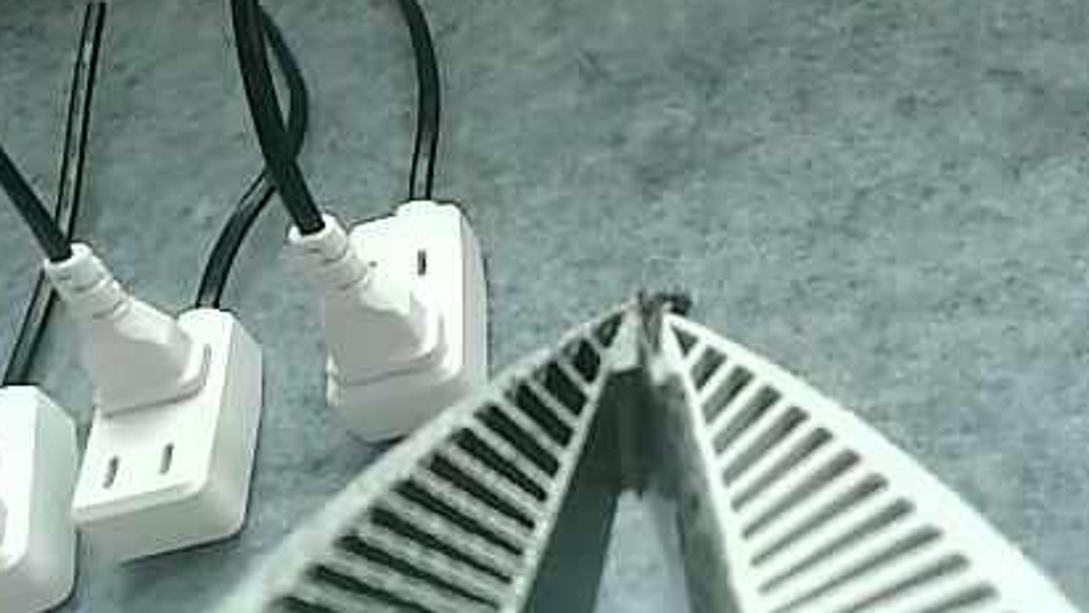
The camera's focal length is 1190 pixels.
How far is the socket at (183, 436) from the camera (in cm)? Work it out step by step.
Real size ≈ 3.2 cm
Endpoints: (94, 425), (253, 446)
Size in the image = √((253 − 94)² + (446 − 425)²) = 160 px
Depth = focal length × real size / size in the image = 1190 × 3.2 / 160 = 23.8 cm
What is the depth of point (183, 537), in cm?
24.4
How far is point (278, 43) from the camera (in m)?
0.357
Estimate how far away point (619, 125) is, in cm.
30.4
